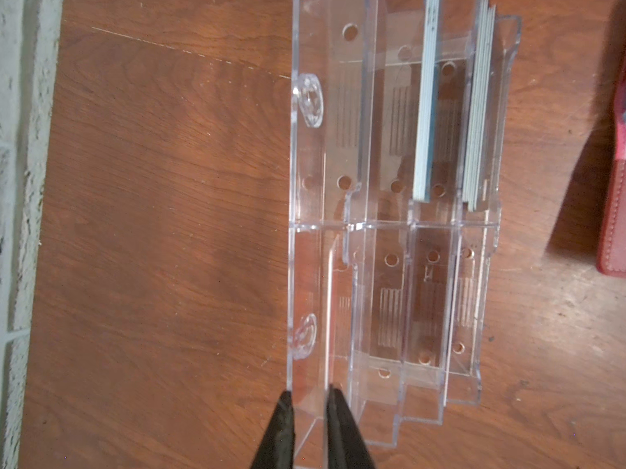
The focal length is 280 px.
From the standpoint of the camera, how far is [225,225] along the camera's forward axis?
8.85 inches

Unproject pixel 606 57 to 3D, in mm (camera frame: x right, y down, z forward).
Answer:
(164, -92, 158)

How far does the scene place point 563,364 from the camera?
0.578ft

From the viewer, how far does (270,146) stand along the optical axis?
0.21 metres

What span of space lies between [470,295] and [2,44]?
15.71 inches

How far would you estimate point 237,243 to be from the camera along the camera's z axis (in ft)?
0.73

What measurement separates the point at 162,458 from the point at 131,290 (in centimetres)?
16.0

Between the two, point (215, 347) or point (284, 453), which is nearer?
point (284, 453)

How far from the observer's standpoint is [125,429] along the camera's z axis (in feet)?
0.90

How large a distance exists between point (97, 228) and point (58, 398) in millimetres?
194

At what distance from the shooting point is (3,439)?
0.29 meters

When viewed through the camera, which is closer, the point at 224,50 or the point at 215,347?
the point at 224,50

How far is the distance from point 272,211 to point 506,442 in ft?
0.75

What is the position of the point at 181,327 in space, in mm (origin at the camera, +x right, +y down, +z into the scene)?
(-118, 78, 244)

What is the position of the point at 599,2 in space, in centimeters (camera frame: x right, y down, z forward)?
(15.8, -11.9, 15.8)

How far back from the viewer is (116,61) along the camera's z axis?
0.775ft

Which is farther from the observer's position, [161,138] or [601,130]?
[161,138]

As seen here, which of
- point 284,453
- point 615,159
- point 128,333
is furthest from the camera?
point 128,333

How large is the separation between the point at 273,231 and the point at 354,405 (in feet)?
0.41

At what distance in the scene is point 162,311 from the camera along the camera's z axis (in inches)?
9.76

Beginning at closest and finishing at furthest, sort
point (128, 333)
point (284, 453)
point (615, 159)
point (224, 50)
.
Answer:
point (284, 453)
point (615, 159)
point (224, 50)
point (128, 333)

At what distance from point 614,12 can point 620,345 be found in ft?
0.59

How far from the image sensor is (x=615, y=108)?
0.16 meters
